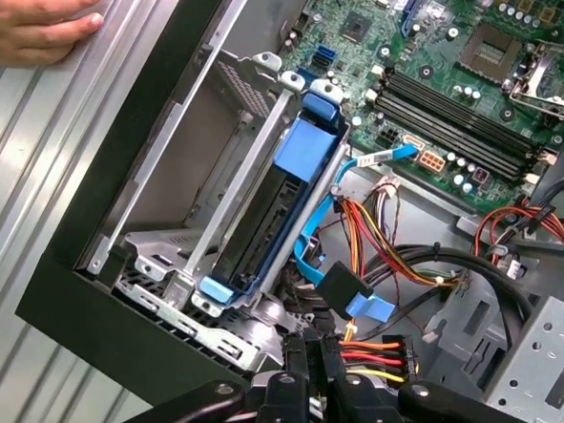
**Question:** Would you say the surface at x=249, y=270 or the surface at x=344, y=10 is farther from the camera?
**Answer:** the surface at x=344, y=10

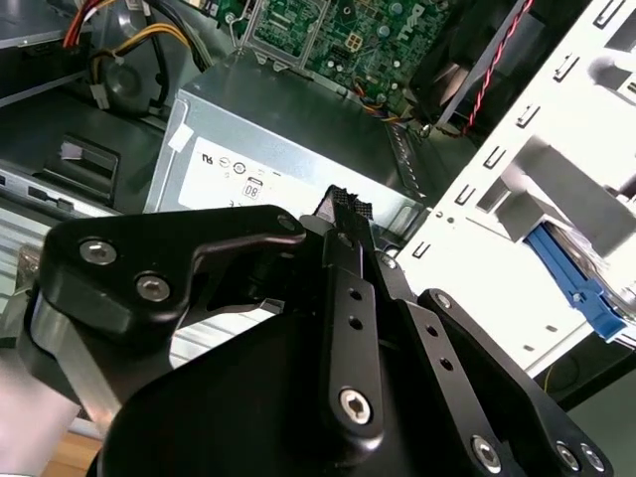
**Question:** Would you say the surface at x=623, y=335 or the surface at x=124, y=365 is farther from the camera?
**Answer:** the surface at x=623, y=335

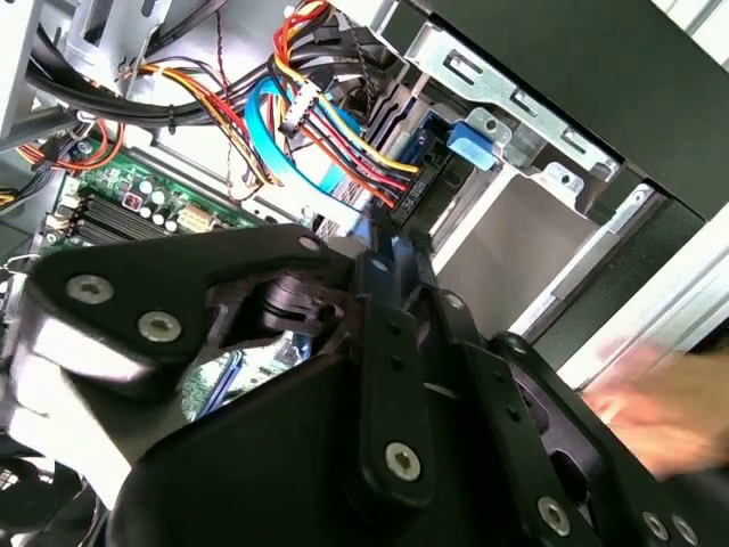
**Question:** Would you say the surface at x=650, y=334 or the surface at x=431, y=521 is farther from the camera?
**Answer:** the surface at x=650, y=334

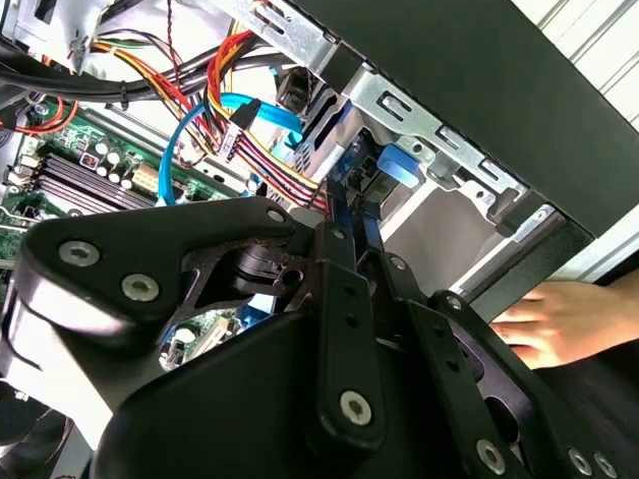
**Question:** Would you say the surface at x=390, y=204 or the surface at x=99, y=140 is farther from the camera?
**Answer:** the surface at x=99, y=140

